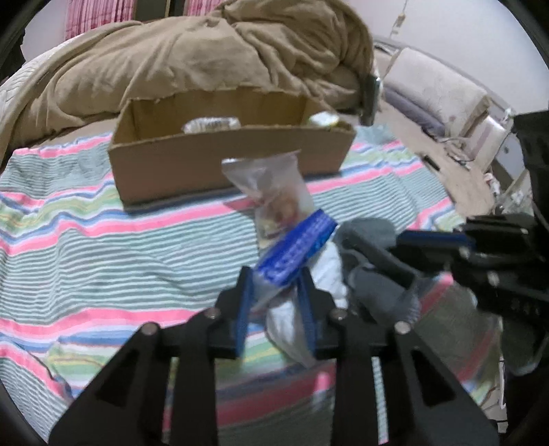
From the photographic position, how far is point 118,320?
9.9 cm

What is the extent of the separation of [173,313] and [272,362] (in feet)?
0.241

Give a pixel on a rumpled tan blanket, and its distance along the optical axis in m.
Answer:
(206, 58), 0.322 m

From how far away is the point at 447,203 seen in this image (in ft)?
0.996

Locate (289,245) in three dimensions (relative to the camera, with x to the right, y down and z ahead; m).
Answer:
(0.009, 0.013, 0.122)

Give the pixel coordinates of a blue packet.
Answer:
(297, 249)

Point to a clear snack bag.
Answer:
(271, 185)

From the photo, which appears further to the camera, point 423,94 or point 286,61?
point 423,94

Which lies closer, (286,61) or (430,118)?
(286,61)

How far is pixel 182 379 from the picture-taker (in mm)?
44

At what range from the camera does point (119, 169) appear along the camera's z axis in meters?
0.133

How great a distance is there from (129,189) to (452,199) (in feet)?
2.121

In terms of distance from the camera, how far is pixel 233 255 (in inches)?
6.36

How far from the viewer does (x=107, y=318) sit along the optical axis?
0.315 ft

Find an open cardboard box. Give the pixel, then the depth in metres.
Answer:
[226,158], 0.176 metres

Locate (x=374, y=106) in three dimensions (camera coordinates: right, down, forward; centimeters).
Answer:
(26.2, -29.7, 43.6)

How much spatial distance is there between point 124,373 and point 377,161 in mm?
377

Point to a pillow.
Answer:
(436, 89)

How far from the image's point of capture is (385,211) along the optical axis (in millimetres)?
232

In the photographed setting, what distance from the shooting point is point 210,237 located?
168 mm

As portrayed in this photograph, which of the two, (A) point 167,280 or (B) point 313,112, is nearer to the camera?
(A) point 167,280

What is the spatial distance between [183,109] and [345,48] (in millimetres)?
513
